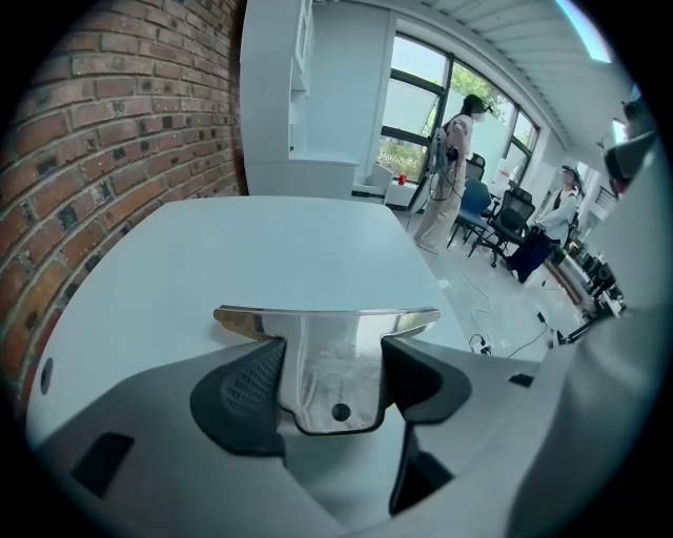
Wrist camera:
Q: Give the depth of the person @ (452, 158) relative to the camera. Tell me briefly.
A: Estimated at 1008 mm.
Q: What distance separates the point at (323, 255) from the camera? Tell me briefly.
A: Depth: 201 mm.
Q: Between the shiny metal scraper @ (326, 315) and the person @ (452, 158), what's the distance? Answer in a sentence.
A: I'd say 1653 mm.
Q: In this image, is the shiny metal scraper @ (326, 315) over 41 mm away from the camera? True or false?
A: True.
